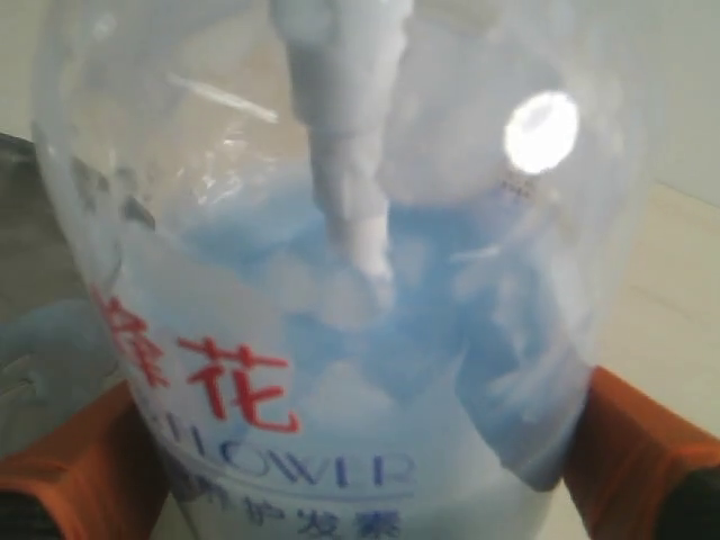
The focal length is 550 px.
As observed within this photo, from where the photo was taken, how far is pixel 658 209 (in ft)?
1.373

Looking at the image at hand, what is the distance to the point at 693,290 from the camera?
0.361 meters

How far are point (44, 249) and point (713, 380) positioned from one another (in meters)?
0.346

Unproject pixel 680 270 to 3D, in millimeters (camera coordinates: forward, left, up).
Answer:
(371, -214, -15)

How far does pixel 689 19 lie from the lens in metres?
0.356

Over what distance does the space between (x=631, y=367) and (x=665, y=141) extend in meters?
0.195

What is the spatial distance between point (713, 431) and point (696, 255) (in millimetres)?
147

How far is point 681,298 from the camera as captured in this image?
0.351 m

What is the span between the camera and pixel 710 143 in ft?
1.307

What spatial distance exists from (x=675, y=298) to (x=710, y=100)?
0.465ft

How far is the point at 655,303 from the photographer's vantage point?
34.2 centimetres

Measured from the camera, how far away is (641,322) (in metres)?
0.327

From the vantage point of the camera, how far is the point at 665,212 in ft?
1.377

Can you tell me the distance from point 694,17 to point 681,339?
20.3 cm

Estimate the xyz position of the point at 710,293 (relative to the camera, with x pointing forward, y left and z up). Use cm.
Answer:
(36.3, -22.9, -2.9)

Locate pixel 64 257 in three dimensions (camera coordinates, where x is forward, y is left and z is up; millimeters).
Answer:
(242, 127, -4)

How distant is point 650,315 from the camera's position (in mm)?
333
